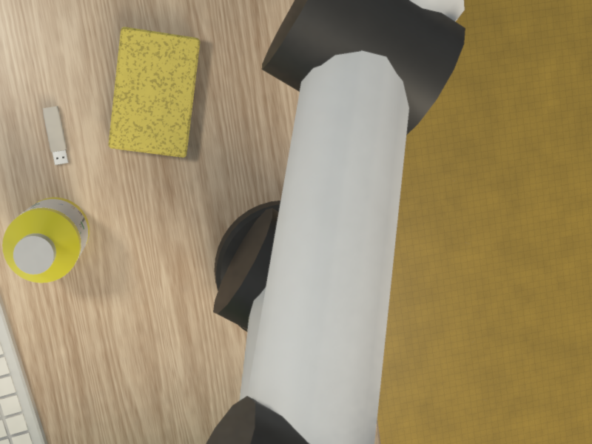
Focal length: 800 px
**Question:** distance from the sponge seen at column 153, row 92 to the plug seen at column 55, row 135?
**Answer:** 9.7 centimeters

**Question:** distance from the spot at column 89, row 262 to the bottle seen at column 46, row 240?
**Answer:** 13.2 centimeters

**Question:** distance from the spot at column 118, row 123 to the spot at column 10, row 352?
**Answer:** 23.3 centimeters

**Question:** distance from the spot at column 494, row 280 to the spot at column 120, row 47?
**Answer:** 122.2 centimeters

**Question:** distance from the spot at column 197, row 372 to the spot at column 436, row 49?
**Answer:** 40.2 centimeters

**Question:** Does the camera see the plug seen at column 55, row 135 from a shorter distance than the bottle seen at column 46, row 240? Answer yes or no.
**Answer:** No

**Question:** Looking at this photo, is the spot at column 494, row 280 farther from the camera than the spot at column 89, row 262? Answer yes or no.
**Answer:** Yes

